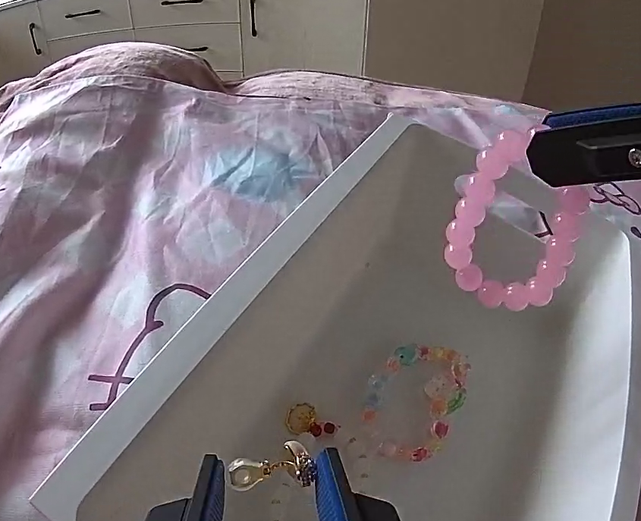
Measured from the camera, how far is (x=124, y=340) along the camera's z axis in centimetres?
24.8

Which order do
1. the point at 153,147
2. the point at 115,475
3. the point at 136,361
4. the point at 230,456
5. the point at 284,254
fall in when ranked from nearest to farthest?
1. the point at 115,475
2. the point at 284,254
3. the point at 230,456
4. the point at 136,361
5. the point at 153,147

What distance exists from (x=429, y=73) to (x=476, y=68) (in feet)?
0.370

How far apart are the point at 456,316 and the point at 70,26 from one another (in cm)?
160.1

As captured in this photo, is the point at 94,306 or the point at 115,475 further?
the point at 94,306

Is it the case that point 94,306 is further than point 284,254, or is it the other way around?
point 94,306

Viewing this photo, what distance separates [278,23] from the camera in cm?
127.9

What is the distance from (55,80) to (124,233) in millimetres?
278

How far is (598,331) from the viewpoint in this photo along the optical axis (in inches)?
9.39

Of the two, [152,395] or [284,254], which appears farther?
[284,254]

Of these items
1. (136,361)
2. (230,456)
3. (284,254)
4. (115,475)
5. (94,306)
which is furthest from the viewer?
(94,306)

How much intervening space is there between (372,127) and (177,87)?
8.17 inches

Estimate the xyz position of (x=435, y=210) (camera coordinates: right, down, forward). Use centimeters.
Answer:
(8.1, -3.7, 32.4)

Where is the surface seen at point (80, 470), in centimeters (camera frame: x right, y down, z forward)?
(-7.0, 6.0, 11.3)

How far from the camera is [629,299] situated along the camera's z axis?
0.211 meters

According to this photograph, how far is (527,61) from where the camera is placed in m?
0.947

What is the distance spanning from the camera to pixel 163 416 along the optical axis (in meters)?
0.134

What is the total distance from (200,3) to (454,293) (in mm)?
1314

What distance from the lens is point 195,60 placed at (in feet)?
1.802

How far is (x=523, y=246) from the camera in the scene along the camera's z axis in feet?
0.989

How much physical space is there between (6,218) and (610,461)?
15.30 inches

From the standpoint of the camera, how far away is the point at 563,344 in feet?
0.951

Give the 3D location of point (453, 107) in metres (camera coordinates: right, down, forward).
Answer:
(0.162, -0.189, 0.530)
